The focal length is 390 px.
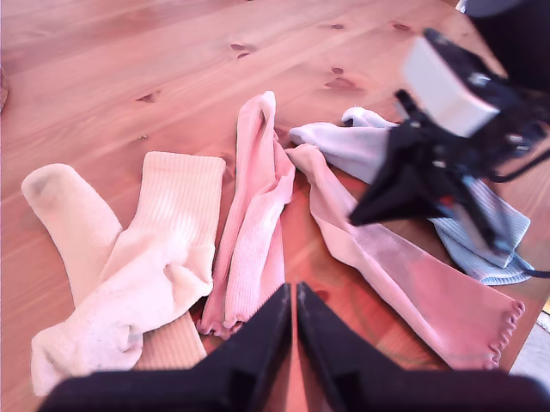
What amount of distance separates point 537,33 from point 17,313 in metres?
0.358

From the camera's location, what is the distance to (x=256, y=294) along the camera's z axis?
282mm

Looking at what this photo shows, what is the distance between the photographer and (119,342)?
0.229m

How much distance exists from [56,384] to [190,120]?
26.4cm

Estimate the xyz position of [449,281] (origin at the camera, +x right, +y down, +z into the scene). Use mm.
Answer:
(142, 60, 331)

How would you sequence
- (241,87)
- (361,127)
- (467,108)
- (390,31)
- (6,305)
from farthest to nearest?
1. (390,31)
2. (241,87)
3. (361,127)
4. (6,305)
5. (467,108)

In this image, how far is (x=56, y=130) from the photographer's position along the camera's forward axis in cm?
35.7

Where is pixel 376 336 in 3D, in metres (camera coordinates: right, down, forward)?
(0.073, 0.096, 0.298)

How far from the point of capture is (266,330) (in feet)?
0.316

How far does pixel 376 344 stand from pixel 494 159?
15.7 cm

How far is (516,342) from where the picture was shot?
1.039 ft

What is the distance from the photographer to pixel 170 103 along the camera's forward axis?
40.5 cm

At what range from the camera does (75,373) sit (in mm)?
205

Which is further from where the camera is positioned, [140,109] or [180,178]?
[140,109]

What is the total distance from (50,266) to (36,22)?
1.047ft

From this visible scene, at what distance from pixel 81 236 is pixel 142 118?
16.2 centimetres

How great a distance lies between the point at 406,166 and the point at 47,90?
0.346 metres

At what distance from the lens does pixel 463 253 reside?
35.1 cm

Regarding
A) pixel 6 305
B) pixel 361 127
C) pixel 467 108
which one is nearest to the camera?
pixel 467 108

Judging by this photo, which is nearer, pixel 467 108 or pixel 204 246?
pixel 467 108

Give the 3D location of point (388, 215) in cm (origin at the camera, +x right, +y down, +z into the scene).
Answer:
(8.9, 0.3, 32.1)

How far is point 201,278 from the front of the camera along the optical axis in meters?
0.277

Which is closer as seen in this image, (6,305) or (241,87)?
(6,305)
